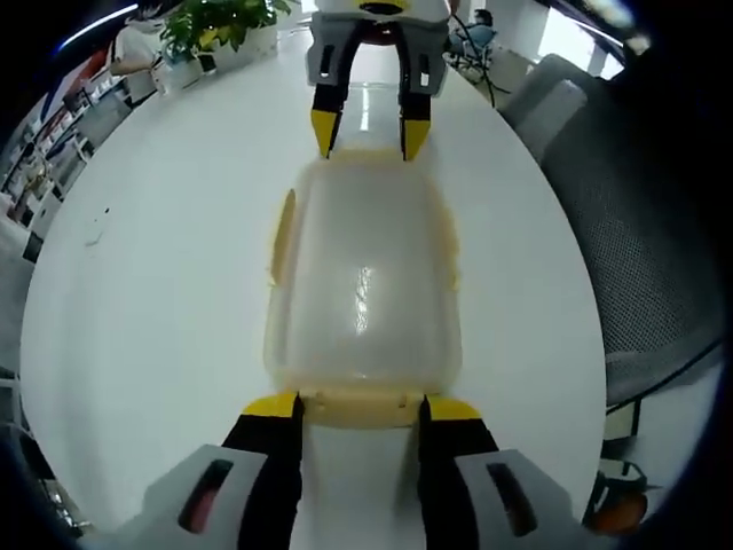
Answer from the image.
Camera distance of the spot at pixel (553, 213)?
0.18 metres.

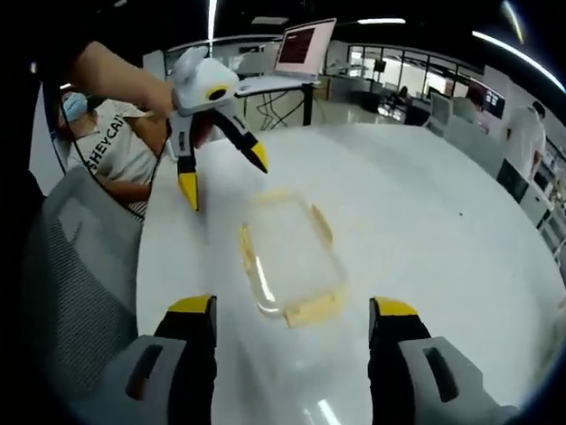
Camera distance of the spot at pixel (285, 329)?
0.17 metres.

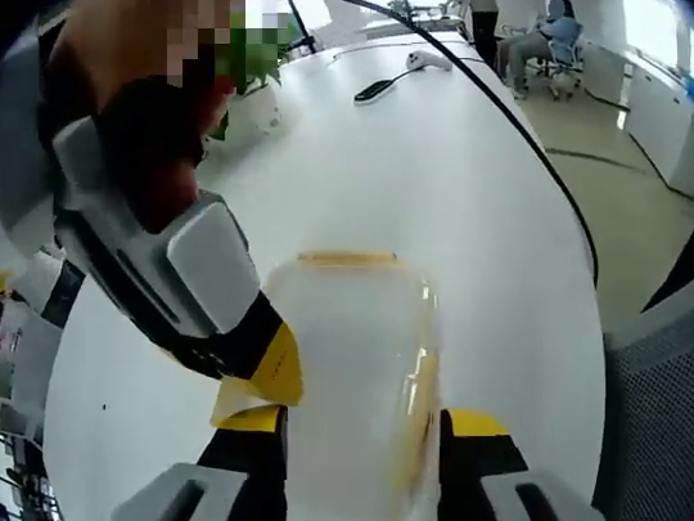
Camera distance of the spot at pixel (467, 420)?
0.08 metres.

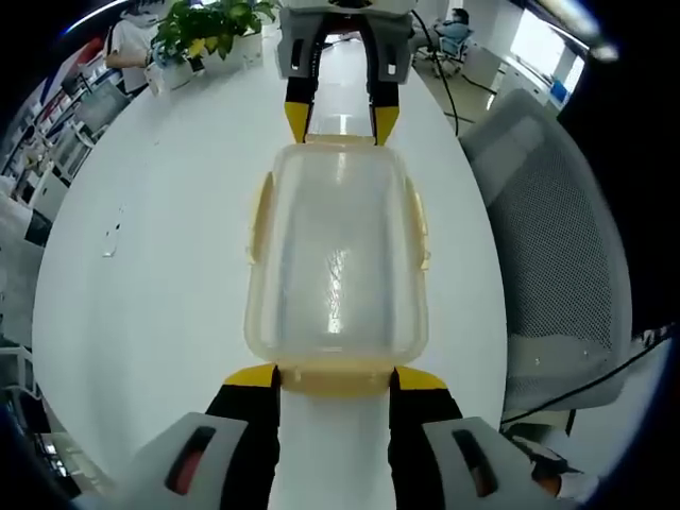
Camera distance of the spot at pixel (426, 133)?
0.32 metres.

